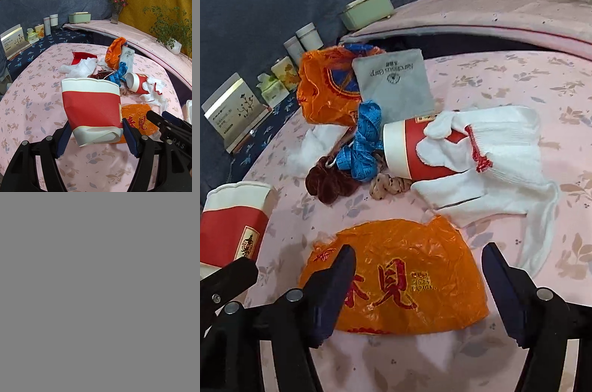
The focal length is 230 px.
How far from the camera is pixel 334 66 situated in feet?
0.63

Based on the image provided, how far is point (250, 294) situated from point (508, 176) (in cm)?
29.6

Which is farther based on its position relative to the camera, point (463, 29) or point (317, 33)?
point (317, 33)

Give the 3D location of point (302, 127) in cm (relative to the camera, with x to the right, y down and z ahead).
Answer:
(-19.8, -14.1, 44.5)

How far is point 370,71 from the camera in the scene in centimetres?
20.6

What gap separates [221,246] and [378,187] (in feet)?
0.48

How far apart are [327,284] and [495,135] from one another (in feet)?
0.45

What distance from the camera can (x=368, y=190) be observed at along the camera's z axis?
0.778ft

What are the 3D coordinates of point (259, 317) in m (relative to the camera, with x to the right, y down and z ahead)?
(-0.053, 0.046, 0.069)

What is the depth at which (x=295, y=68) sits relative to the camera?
79.5 cm

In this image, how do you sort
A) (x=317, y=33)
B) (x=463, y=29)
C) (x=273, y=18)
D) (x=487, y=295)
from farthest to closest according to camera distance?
(x=317, y=33) → (x=273, y=18) → (x=463, y=29) → (x=487, y=295)

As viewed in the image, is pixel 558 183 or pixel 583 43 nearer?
pixel 558 183

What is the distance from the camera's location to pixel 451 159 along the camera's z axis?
163mm

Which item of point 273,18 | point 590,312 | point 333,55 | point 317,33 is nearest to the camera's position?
point 590,312

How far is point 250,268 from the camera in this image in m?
0.12

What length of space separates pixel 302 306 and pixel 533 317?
0.08 metres

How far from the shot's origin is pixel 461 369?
0.11m

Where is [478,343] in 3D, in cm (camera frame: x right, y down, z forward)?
(4.9, 9.3, 11.8)

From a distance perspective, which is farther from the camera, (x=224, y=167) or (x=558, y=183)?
(x=224, y=167)

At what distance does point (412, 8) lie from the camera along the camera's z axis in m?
0.72

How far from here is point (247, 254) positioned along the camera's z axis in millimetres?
125

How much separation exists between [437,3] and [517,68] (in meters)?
0.67

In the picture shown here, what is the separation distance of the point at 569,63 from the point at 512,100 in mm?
154
